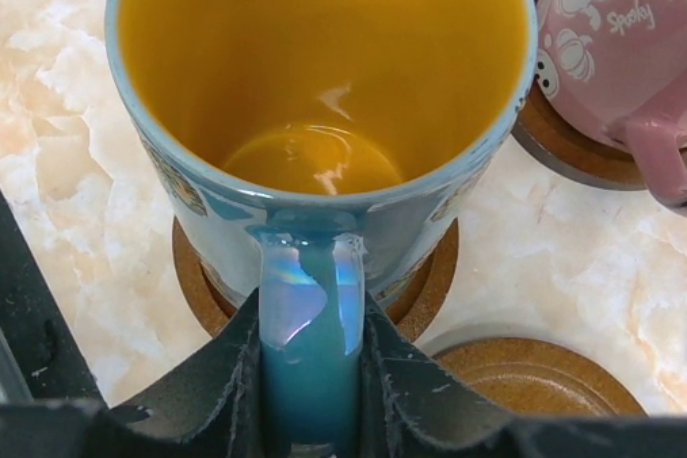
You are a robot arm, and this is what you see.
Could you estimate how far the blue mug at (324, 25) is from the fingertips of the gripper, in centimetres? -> 7.6
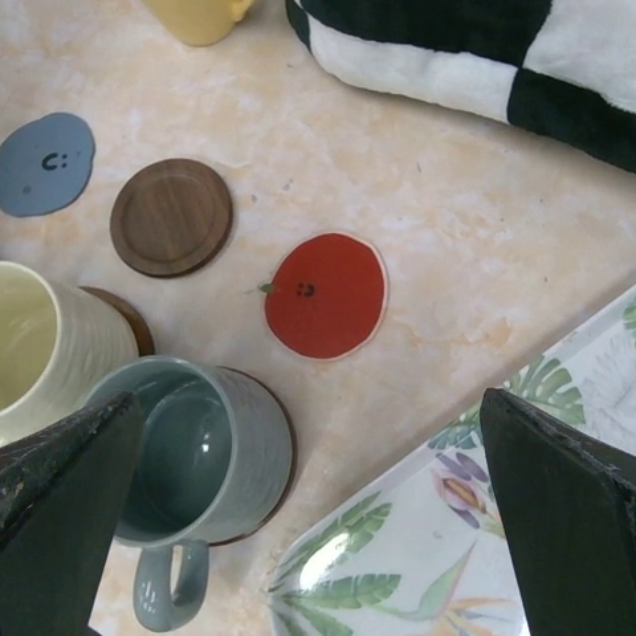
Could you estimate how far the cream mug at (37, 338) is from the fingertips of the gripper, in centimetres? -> 30.1
